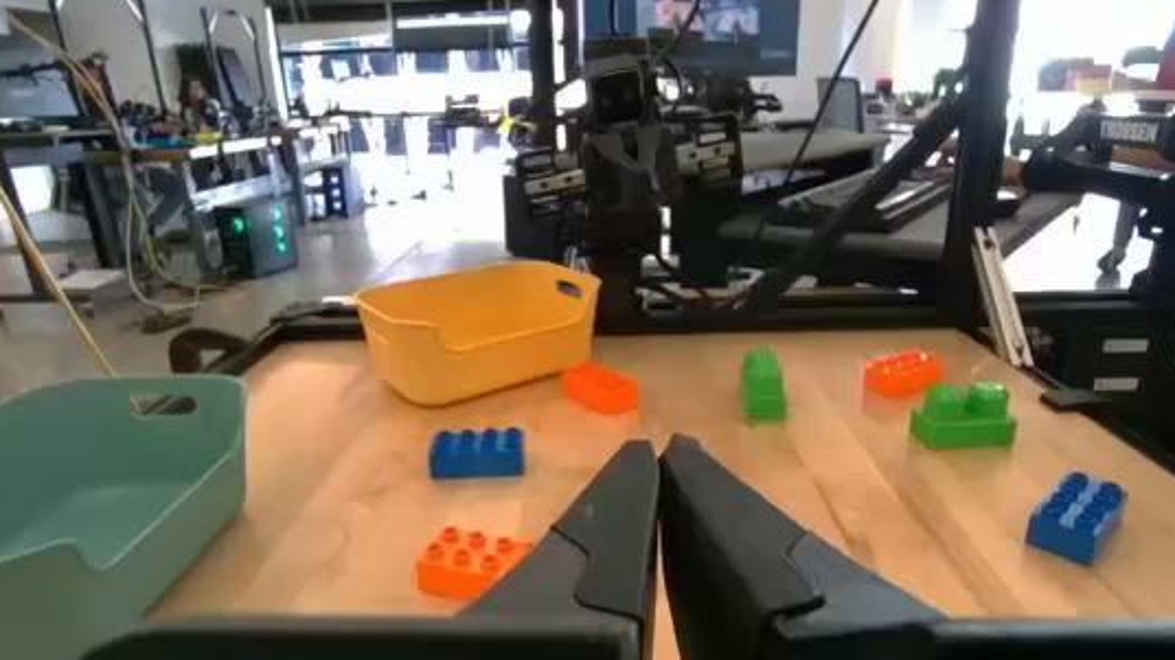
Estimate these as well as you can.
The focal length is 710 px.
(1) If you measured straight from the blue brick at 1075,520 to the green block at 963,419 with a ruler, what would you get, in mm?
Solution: 132
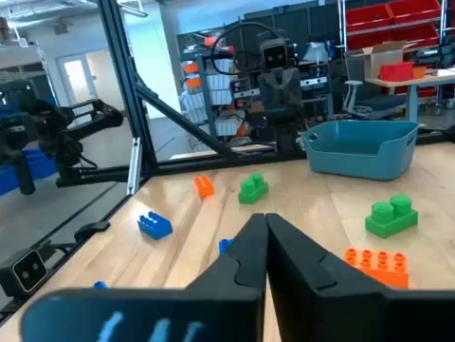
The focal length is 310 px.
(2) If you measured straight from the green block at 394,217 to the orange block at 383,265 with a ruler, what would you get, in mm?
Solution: 104
